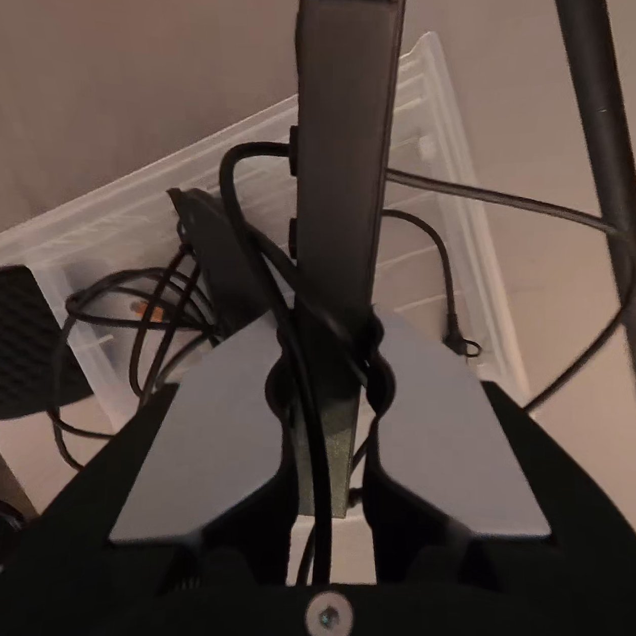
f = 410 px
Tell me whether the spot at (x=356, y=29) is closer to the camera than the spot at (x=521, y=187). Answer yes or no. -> Yes.
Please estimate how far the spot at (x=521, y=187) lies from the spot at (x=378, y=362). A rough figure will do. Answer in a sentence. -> The spot at (x=521, y=187) and the spot at (x=378, y=362) sit about 21 centimetres from each other.
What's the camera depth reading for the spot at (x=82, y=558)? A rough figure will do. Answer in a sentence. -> The spot at (x=82, y=558) appears at a camera distance of 6 centimetres.
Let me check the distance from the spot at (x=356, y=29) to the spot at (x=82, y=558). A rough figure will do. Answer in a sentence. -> Between the spot at (x=356, y=29) and the spot at (x=82, y=558), the distance is 11 centimetres.
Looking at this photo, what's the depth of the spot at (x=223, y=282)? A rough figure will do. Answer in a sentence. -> In camera coordinates, the spot at (x=223, y=282) has a depth of 23 centimetres.
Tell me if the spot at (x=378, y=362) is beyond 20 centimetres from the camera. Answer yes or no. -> No.
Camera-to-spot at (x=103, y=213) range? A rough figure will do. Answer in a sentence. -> The distance from the camera to the spot at (x=103, y=213) comes out to 23 centimetres.
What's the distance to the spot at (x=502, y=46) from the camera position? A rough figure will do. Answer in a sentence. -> Looking through the camera, the spot at (x=502, y=46) is about 24 centimetres away.
